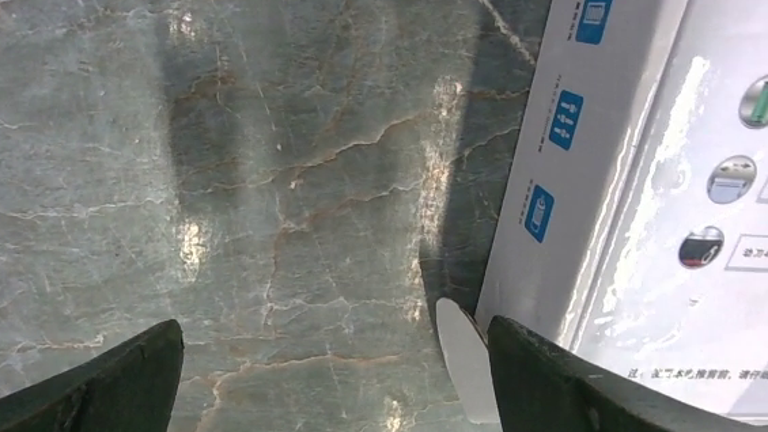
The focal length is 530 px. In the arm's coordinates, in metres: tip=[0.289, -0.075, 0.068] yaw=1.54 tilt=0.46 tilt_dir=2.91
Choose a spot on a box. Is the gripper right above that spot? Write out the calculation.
Box: pixel (630, 252)
Spot straight below the gripper: (321, 250)
Offset right in the picture ~ 0.082 m
Offset up in the picture ~ 0.021 m
Picture right, in the arm's axes = (cos(yaw), sin(yaw)) = (cos(1.54), sin(1.54)) = (0.031, 1.000)
Picture up, in the arm's axes = (-sin(yaw), cos(yaw)) = (-1.000, 0.031)
Move = offset right * picture right + offset up * picture up = 0.082 * (0.031, 1.000) + 0.021 * (-1.000, 0.031) = (-0.018, 0.083) m
New position = tip + move = (0.289, -0.075) + (-0.018, 0.083) = (0.271, 0.008) m
Distance to move = sqrt((-0.018)**2 + 0.083**2) = 0.085 m
Lined up (within 0.02 m)? 0.085 >= 0.02, so no
